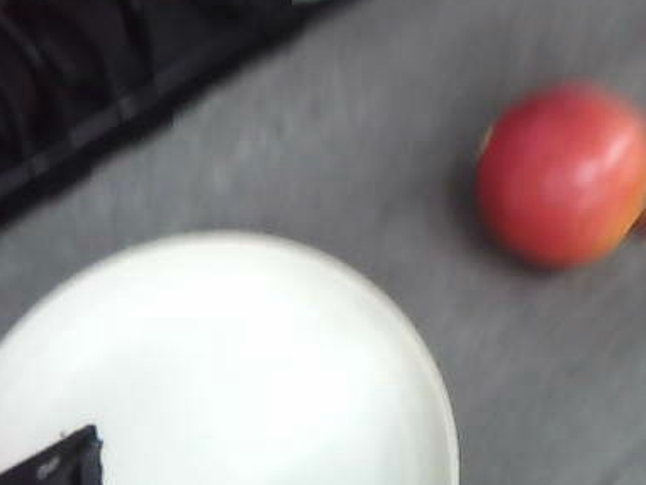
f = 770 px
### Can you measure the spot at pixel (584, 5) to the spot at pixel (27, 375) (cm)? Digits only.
37.0

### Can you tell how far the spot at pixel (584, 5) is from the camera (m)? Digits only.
0.464

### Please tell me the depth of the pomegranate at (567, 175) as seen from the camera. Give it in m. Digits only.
0.331

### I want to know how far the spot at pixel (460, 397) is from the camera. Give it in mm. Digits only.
352

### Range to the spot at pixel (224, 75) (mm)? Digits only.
431

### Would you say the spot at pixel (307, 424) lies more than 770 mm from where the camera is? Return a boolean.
false

